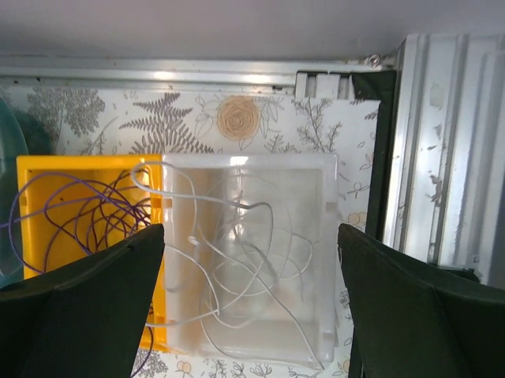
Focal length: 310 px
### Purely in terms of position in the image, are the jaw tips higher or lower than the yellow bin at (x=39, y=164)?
In the image, the jaw tips appear lower than the yellow bin at (x=39, y=164).

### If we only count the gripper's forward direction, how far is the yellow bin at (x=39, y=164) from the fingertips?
Approx. 8 cm.

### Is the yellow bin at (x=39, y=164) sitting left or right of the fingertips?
Left, I think.

